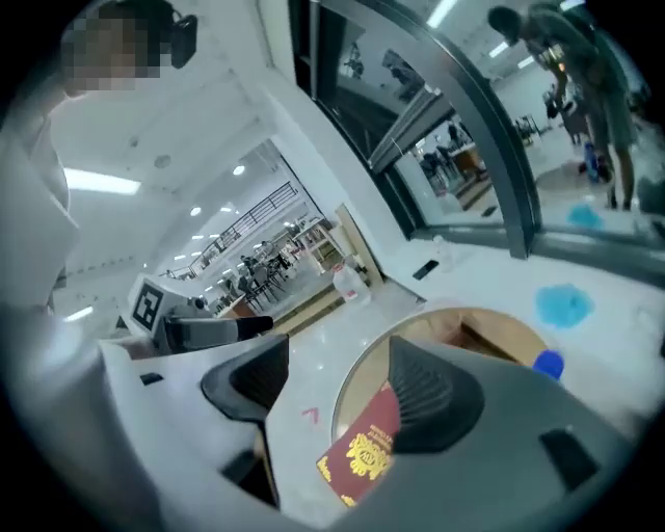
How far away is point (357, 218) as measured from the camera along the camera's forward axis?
1.39m

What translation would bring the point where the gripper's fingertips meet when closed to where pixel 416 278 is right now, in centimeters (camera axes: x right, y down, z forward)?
(44.2, 4.9, 70.5)

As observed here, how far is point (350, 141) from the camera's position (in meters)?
1.08

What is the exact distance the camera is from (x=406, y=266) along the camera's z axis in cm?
99.2

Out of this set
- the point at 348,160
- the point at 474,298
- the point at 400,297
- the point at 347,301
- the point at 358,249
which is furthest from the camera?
the point at 358,249

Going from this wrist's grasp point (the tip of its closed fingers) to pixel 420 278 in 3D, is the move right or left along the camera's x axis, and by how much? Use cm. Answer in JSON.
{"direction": "right", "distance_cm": 45.3}

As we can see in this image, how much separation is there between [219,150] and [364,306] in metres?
3.04

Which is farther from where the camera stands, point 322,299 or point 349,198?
point 322,299

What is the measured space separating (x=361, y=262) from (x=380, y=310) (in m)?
1.05

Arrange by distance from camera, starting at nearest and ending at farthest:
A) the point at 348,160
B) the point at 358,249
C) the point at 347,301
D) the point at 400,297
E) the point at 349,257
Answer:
the point at 348,160 → the point at 400,297 → the point at 347,301 → the point at 358,249 → the point at 349,257

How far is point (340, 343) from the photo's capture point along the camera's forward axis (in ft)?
4.39

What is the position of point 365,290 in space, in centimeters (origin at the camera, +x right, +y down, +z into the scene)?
(28.6, 30.9, 158.7)

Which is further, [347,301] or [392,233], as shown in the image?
[347,301]

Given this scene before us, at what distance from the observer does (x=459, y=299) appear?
51.3 centimetres

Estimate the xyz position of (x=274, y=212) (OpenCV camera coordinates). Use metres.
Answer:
(-2.957, -2.270, 6.912)

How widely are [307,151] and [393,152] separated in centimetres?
89.7

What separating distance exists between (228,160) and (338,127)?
6.514ft

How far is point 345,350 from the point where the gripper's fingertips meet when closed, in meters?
1.33

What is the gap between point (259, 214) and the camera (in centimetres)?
680.6

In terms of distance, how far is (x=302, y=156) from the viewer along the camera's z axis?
1.60 m

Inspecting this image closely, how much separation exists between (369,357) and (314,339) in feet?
4.18

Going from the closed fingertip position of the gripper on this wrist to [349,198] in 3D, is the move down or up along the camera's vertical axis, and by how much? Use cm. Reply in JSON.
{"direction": "up", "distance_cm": 55.3}

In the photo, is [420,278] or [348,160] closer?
[420,278]

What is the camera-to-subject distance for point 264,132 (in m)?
1.90

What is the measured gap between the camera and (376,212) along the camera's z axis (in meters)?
1.24

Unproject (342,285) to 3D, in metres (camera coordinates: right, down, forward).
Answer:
(0.048, 0.246, 1.544)

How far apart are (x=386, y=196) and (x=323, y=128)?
2.515ft
